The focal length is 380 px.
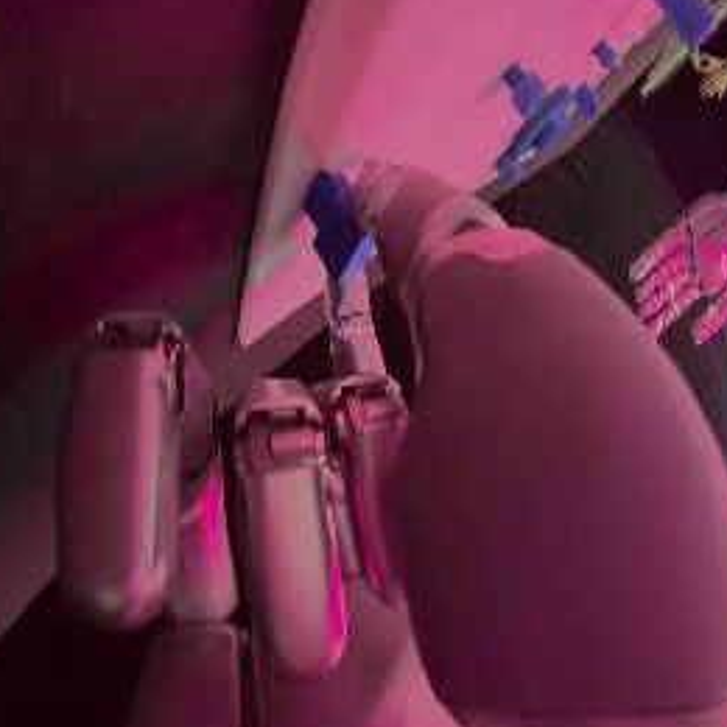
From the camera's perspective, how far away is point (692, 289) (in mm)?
307

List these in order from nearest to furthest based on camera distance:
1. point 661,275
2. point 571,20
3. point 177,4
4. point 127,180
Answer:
point 177,4 < point 127,180 < point 571,20 < point 661,275

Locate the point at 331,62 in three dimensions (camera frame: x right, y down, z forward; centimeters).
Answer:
(-0.9, -5.3, 7.5)

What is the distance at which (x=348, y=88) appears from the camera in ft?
0.27

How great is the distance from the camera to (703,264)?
290mm

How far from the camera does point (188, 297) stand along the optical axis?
126mm

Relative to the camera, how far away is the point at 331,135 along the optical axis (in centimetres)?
9.4

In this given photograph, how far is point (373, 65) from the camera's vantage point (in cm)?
7.6

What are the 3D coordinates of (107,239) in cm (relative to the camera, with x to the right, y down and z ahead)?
(-6.1, -2.2, 7.9)

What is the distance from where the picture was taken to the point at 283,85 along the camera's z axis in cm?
8.0

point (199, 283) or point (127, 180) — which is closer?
point (127, 180)

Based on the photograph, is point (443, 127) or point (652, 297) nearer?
point (443, 127)

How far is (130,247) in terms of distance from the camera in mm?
87

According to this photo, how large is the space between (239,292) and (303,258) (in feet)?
0.10

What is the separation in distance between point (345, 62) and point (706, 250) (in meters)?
0.42

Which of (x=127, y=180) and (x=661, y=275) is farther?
(x=661, y=275)

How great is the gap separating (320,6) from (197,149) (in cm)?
3.7

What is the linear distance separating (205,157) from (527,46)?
11.2 centimetres

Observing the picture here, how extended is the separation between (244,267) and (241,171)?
0.04 m

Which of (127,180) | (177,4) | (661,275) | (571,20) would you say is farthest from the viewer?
(661,275)

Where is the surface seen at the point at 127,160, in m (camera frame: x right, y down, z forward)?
(-0.050, -0.032, 0.067)

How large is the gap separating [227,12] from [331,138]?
4.2 centimetres

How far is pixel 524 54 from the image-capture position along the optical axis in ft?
0.38
